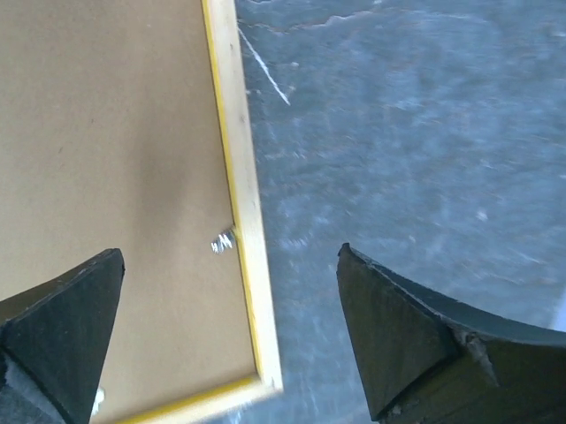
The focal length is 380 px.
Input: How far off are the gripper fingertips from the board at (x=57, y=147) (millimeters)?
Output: I'd put it at 121 mm.
